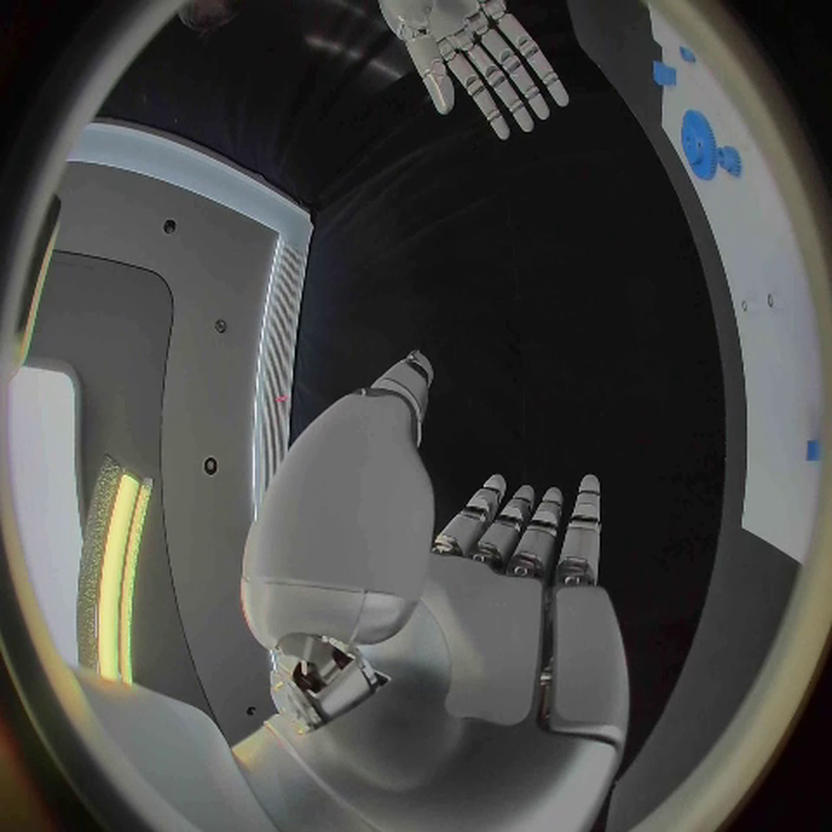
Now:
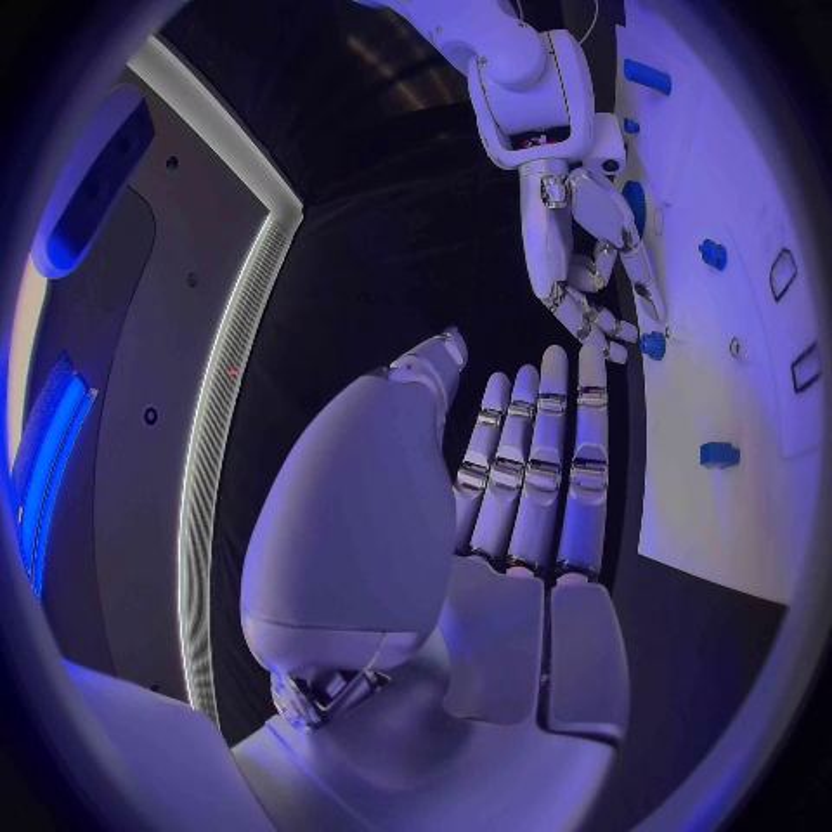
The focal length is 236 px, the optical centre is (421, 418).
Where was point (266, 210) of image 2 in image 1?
[274, 233]
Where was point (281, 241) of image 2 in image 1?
[298, 257]
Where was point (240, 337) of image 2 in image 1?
[279, 362]
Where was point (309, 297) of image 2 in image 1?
[338, 303]
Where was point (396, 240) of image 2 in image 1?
[413, 218]
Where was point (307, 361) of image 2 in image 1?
[350, 368]
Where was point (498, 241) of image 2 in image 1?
[523, 188]
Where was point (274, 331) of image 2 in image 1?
[312, 347]
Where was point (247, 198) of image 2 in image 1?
[252, 229]
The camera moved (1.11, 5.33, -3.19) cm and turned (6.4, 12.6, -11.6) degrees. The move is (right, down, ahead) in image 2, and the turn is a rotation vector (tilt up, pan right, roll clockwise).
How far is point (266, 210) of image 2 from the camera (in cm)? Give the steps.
Match in image 1: (274, 233)
Lens distortion: too large to triangulate
Estimated depth ~ 118.7 cm
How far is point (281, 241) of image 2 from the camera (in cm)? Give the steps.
Match in image 1: (298, 257)
Lens distortion: too large to triangulate
Estimated depth ~ 129.4 cm
